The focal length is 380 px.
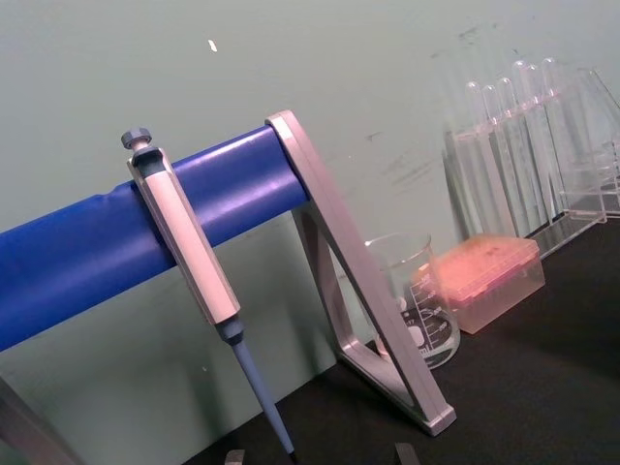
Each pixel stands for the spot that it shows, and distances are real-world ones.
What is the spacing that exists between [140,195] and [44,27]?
0.257 meters

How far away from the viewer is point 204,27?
1.352 feet

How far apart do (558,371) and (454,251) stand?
0.644 ft

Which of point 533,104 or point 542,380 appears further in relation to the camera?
point 533,104

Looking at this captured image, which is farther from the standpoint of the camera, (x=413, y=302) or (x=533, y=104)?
(x=533, y=104)

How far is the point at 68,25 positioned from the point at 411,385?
1.524ft

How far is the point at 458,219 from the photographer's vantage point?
561mm

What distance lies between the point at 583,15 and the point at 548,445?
0.665 m

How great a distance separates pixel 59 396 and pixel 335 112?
42.8cm

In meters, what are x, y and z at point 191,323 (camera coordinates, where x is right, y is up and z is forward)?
(-0.129, -0.103, 0.408)

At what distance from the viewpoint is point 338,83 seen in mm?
474

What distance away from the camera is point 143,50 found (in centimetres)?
39.2

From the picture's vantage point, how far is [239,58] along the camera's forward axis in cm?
42.8

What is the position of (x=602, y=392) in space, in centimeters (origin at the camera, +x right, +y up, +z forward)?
(24.1, -13.8, 31.4)

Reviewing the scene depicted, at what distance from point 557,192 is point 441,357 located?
0.358 m

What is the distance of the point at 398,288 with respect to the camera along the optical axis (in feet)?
1.280

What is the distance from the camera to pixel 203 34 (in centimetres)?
41.2

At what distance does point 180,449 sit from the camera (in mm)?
422

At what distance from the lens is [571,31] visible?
0.614m

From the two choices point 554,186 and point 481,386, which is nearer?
point 481,386

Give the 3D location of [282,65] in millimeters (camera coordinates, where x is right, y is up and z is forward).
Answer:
(-34, 189, 446)
